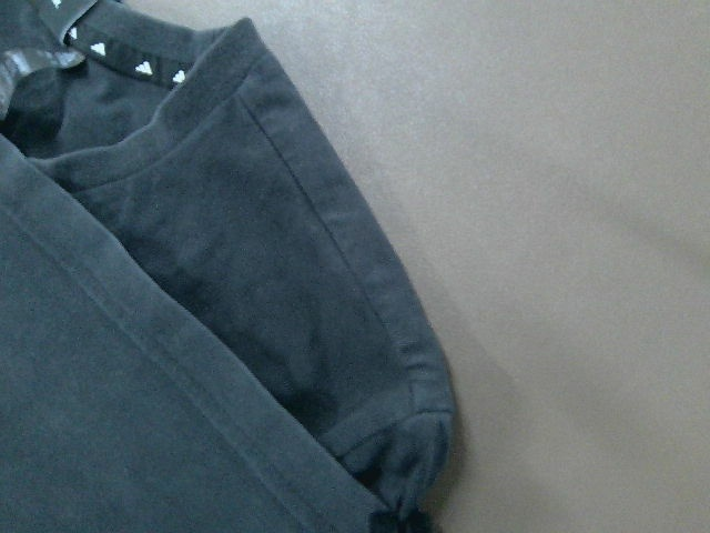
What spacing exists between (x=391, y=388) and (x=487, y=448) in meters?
0.033

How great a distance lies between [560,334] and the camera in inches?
5.93

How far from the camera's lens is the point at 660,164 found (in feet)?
0.489

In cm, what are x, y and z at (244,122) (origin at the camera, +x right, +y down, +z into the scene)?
(-4.0, -5.1, 18.3)

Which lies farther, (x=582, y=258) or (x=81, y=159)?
(x=81, y=159)

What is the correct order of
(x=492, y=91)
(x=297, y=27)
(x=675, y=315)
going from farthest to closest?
(x=297, y=27), (x=492, y=91), (x=675, y=315)

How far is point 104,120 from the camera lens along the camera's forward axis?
19.9 cm

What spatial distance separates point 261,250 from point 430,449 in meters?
0.084

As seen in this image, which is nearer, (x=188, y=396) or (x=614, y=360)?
(x=614, y=360)

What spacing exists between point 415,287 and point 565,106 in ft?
0.237

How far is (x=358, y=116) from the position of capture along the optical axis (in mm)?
175

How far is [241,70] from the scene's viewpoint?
18.5 cm

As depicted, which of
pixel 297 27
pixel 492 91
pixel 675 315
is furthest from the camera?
pixel 297 27

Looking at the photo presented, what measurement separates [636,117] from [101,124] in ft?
0.618

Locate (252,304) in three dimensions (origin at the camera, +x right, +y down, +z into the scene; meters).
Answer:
(-0.035, 0.014, 0.174)

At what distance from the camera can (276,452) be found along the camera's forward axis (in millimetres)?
160

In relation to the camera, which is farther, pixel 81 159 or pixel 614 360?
pixel 81 159

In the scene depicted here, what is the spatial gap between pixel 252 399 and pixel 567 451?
0.316ft

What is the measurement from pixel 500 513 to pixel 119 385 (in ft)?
0.436

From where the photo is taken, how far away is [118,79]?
199mm

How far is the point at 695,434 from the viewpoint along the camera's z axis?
13.9 centimetres

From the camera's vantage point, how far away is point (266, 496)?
0.160m

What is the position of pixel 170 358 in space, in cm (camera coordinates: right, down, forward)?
(-6.4, 3.2, 17.6)
